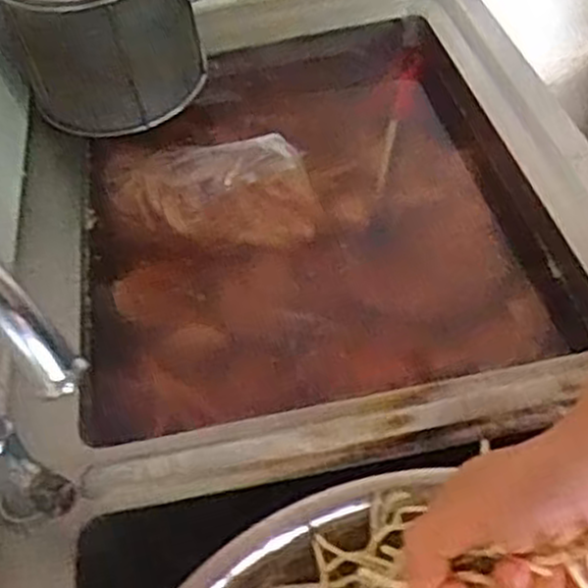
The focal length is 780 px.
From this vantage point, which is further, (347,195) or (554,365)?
(347,195)

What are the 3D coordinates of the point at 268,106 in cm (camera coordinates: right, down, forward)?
(-3.0, -22.1, 90.9)

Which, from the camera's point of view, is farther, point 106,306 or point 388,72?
point 388,72

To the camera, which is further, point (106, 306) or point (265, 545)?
point (106, 306)

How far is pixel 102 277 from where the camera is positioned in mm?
728

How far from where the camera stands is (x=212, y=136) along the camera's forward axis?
89.2 centimetres

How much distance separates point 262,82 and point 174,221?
0.228 m

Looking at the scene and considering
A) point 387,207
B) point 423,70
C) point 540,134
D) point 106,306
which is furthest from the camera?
point 540,134

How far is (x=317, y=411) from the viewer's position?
0.571 metres

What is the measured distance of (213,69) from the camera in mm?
897

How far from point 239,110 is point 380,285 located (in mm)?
311

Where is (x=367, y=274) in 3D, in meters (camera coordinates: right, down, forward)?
(0.067, -0.019, 0.728)

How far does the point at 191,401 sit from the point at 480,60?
63.6 centimetres

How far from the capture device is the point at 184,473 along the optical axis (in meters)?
0.548

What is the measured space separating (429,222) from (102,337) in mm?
329

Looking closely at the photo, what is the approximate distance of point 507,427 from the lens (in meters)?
0.552

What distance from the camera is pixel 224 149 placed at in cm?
80.5

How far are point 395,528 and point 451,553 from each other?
0.174 meters

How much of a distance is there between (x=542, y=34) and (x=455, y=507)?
2.850 feet

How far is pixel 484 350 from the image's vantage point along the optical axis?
690 millimetres

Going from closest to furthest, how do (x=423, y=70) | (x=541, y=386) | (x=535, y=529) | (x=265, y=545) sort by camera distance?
1. (x=535, y=529)
2. (x=265, y=545)
3. (x=541, y=386)
4. (x=423, y=70)

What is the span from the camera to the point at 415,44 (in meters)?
0.895

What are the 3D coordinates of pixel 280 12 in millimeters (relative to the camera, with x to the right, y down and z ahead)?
(-16, -342, 927)
